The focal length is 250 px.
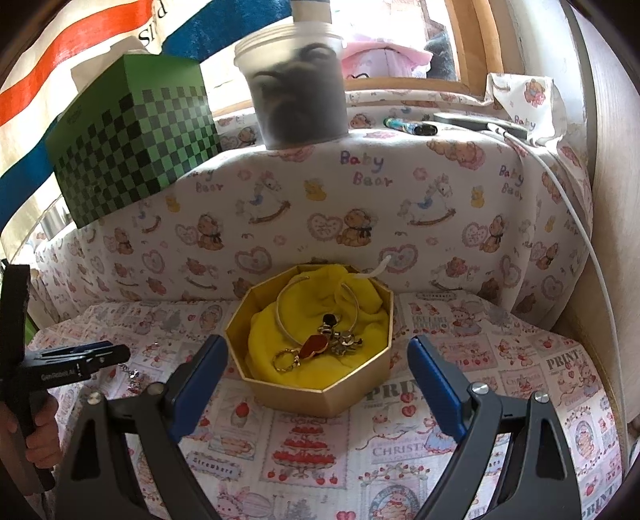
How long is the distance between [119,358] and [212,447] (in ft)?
0.432

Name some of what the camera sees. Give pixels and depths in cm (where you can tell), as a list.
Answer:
- padded bear-print wall (360, 208): 18.1 cm
- white cable (574, 215)
- plastic tub (296, 88): 14.7 cm
- pen (408, 127): 16.5 cm
- bangle (288, 320)
- green checkered box (132, 148): 13.6 cm

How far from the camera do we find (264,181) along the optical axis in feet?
0.581

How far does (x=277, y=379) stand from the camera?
0.467ft

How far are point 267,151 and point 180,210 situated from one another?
0.097m

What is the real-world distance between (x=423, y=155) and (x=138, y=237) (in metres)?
0.287

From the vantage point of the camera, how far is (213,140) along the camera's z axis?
239 mm

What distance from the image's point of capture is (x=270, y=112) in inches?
6.39

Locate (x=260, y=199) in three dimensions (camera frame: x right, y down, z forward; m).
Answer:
(-0.047, -0.056, 0.187)

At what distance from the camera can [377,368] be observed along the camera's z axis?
0.455 ft

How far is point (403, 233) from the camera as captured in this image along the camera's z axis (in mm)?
192

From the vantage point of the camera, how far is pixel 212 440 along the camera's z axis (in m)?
0.131

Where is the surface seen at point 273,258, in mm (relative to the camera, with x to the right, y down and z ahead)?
(-41, -10, 219)

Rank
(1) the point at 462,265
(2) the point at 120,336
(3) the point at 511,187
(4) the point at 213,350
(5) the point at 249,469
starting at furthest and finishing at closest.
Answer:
(2) the point at 120,336, (1) the point at 462,265, (3) the point at 511,187, (5) the point at 249,469, (4) the point at 213,350

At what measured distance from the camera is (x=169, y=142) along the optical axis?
164mm

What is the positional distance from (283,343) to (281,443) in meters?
0.077

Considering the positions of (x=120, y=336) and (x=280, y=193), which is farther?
(x=120, y=336)

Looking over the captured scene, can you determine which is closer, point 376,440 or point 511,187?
point 376,440
